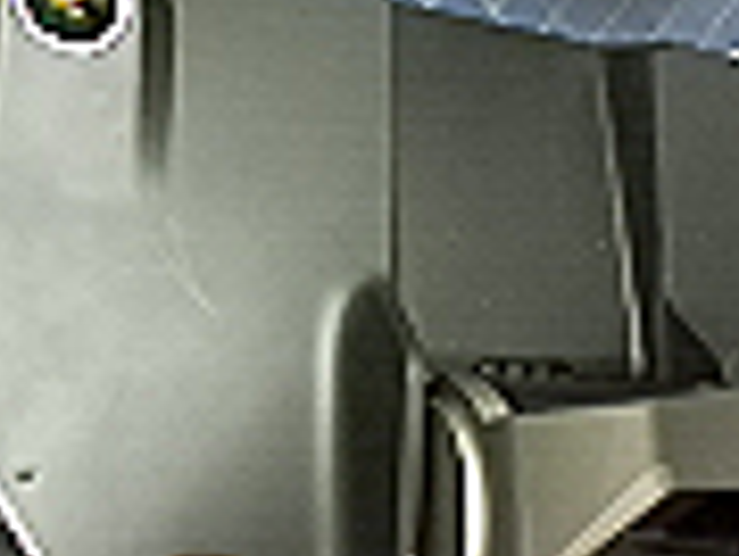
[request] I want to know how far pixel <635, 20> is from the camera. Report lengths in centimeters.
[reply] 84.6 cm
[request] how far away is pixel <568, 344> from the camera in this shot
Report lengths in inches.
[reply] 18.8 in
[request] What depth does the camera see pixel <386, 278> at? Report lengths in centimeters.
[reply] 41.4 cm
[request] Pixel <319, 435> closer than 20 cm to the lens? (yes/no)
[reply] No
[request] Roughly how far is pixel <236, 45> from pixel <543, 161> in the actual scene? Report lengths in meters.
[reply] 0.219 m
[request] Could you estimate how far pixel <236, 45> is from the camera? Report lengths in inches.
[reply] 16.4 in
